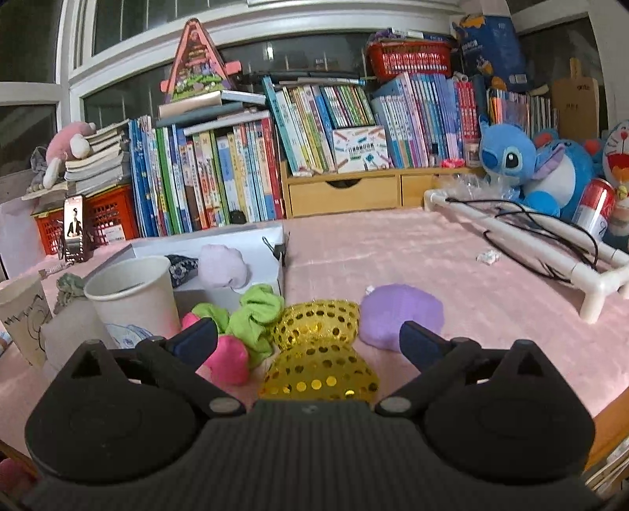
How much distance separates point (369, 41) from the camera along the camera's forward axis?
59.9 centimetres

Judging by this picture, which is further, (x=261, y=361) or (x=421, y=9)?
(x=421, y=9)

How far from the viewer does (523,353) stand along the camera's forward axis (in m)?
0.07

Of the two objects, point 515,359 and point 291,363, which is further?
point 291,363

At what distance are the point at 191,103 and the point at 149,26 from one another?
53.8cm

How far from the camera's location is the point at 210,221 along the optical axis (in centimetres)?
67.3

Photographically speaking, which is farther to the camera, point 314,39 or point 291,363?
point 314,39

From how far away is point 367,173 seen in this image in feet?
1.99

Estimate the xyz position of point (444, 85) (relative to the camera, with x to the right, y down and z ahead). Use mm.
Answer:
(321, -395, 573)

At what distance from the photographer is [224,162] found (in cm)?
64.2

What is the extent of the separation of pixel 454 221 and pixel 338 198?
0.25 m

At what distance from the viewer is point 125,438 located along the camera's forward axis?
3.9 centimetres

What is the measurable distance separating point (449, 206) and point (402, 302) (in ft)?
1.15

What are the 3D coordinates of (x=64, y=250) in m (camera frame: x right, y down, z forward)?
(-0.604, 0.000, 0.530)

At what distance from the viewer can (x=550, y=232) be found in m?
0.33

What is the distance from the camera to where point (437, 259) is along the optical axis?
1.179 ft

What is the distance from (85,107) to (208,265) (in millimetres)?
942

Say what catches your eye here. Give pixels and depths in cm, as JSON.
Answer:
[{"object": "green scrunchie", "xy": [254, 315], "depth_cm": 20.7}, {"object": "lilac puff", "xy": [222, 265], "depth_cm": 32.5}, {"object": "white pipe rack", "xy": [550, 252], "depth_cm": 25.0}, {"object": "white tray", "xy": [244, 240], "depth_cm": 49.1}, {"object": "yellow sequinned bow", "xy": [320, 354], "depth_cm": 17.7}]
